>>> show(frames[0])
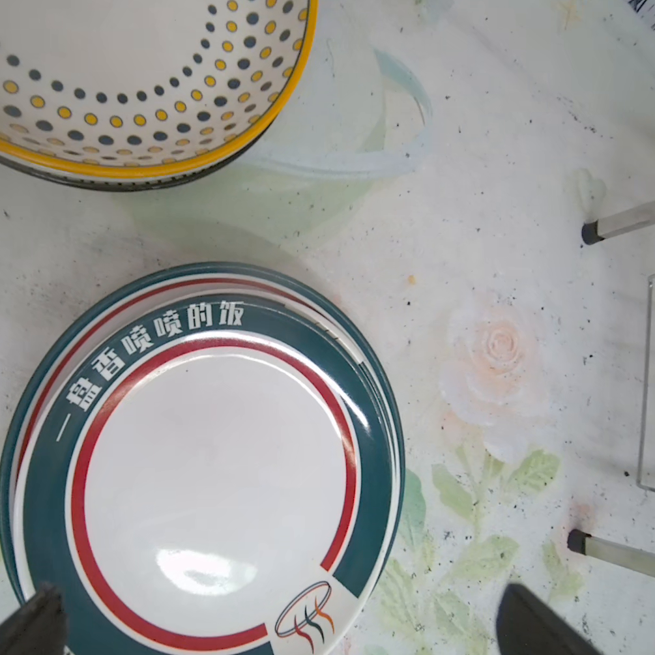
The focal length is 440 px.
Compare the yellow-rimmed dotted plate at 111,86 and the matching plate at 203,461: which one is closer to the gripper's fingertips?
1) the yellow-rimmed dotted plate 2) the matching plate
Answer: 2) the matching plate
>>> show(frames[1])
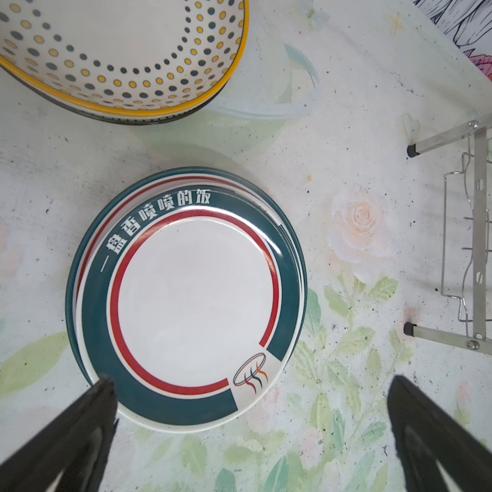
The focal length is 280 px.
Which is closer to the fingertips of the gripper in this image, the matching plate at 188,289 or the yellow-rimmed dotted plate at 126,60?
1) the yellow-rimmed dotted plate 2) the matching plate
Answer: 2) the matching plate
